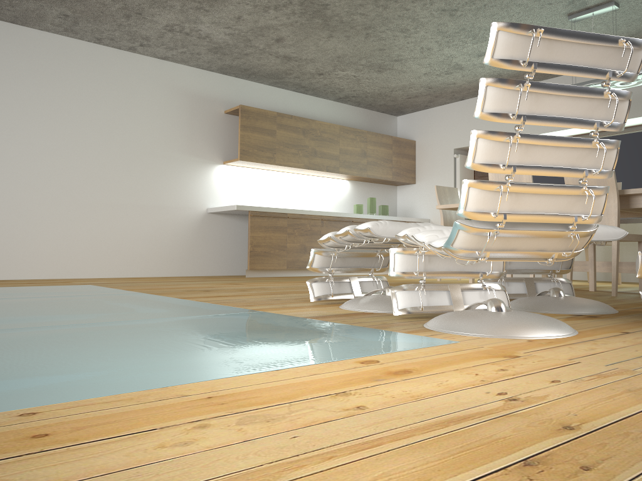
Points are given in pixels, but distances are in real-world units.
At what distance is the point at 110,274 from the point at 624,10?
5539 mm

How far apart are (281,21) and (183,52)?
1.39 m

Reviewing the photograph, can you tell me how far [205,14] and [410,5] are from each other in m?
1.85

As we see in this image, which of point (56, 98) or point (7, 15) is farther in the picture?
point (56, 98)

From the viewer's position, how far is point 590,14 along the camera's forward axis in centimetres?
491

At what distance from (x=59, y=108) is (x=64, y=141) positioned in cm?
33

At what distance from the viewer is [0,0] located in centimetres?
483

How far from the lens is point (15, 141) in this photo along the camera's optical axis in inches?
209

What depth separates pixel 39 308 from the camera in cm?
263

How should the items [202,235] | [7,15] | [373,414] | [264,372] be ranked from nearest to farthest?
[373,414] → [264,372] → [7,15] → [202,235]

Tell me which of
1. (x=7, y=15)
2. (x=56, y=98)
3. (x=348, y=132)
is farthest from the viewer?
(x=348, y=132)

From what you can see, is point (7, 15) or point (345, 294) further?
point (7, 15)

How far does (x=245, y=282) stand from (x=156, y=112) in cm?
234

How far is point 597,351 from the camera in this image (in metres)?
1.59

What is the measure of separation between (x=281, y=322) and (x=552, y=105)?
124 centimetres

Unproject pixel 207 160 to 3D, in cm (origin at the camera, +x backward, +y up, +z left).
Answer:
(-660, 76, 135)

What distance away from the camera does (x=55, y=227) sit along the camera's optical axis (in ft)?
18.1

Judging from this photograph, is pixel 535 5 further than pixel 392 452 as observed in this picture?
Yes

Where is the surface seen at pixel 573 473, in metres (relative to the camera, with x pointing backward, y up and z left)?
(-0.70, -0.31, -0.32)

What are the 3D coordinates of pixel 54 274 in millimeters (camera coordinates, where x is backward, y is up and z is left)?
(-5485, -502, 2627)

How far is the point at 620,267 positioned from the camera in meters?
4.55

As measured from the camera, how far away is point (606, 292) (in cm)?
421

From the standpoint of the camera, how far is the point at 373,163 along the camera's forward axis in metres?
7.85
